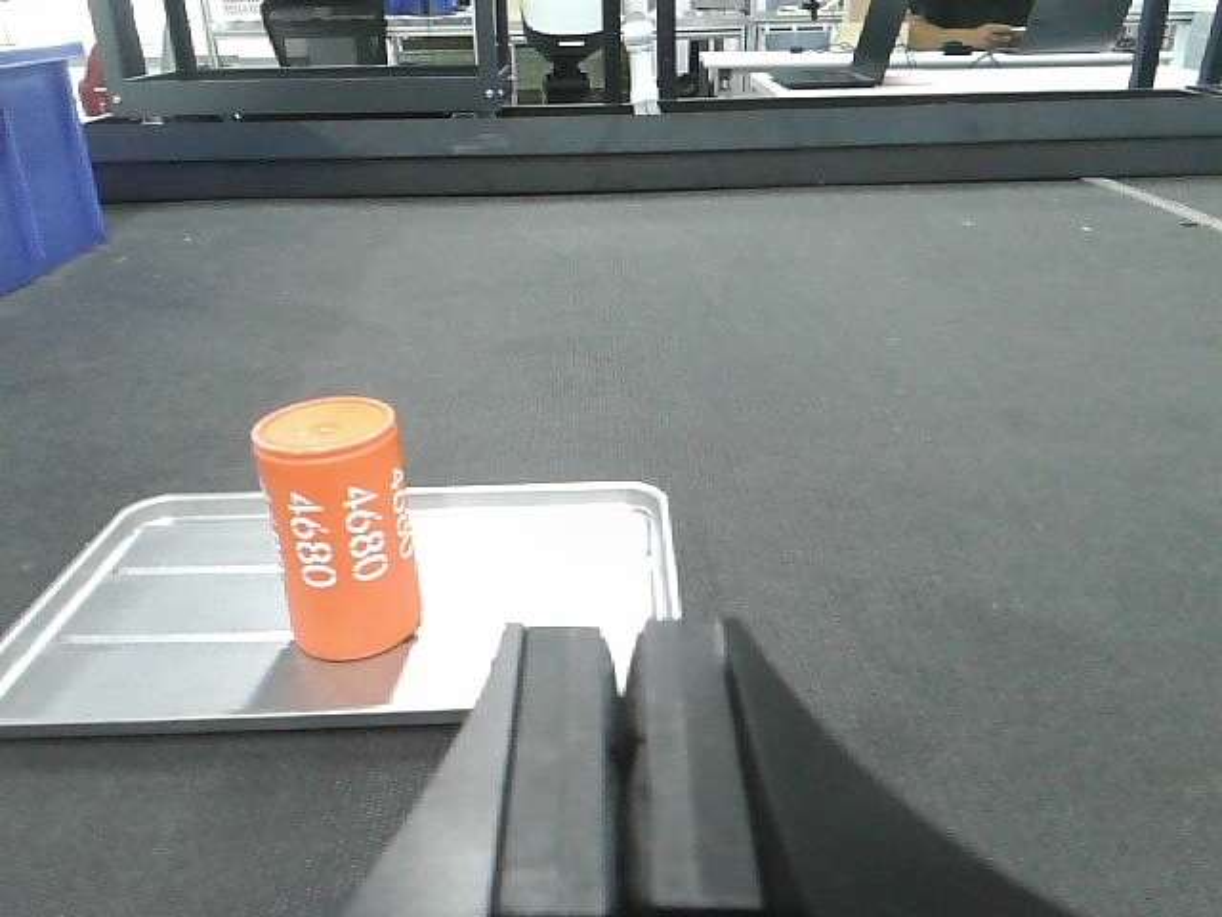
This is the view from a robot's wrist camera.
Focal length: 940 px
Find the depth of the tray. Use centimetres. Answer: About 34.4 cm
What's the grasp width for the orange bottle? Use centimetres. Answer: About 4.1 cm
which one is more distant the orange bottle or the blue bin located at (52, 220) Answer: The blue bin
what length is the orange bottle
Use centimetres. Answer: About 9.0 cm
